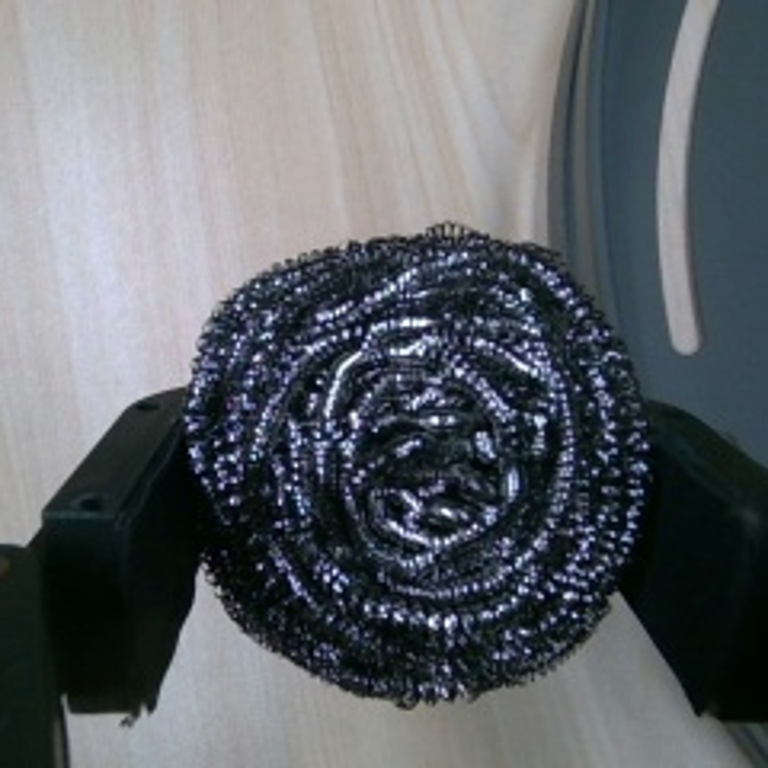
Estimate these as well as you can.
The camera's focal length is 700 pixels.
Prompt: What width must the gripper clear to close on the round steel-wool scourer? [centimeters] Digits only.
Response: 4.4

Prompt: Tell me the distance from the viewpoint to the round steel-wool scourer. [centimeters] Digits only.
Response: 6.4

